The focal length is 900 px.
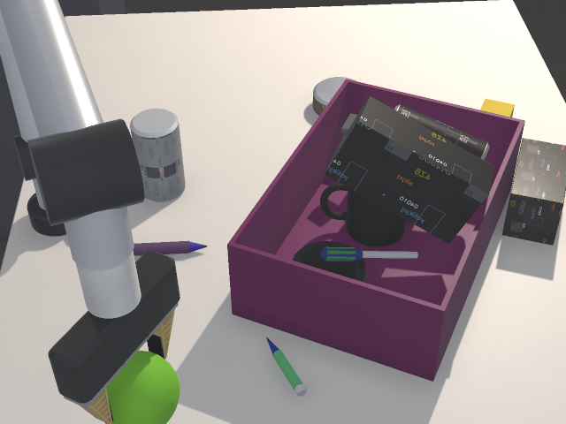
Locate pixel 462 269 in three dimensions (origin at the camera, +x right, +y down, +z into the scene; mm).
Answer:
(203, 65, 1017)

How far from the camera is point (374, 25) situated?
1655 millimetres

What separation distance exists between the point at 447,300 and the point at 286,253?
0.288 meters

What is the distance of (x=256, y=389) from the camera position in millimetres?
1036

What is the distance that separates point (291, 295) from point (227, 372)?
0.384ft

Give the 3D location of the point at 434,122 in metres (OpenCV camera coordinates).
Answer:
(0.199, -0.118, 1.184)

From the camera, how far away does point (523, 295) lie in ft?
3.747

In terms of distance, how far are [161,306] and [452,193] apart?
0.467 m

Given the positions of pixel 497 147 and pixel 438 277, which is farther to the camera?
pixel 497 147

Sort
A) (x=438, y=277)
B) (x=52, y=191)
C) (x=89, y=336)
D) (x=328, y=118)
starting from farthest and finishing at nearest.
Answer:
(x=328, y=118), (x=438, y=277), (x=89, y=336), (x=52, y=191)

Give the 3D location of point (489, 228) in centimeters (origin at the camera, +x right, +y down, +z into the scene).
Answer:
(26.7, 2.1, 116.5)

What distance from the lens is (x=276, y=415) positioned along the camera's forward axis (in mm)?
1008

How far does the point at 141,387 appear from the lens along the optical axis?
28.53 inches

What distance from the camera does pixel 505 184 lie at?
1.203 meters

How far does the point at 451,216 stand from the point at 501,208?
0.596ft

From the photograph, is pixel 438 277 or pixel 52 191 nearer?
pixel 52 191

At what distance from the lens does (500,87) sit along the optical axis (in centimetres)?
149.8

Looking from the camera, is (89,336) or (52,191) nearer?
(52,191)

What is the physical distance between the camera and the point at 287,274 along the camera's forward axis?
1.032 meters

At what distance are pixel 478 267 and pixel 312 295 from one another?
10.26 inches

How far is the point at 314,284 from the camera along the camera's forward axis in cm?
102.4

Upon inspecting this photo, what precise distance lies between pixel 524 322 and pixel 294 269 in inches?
12.00

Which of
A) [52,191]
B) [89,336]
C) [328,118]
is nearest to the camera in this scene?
[52,191]
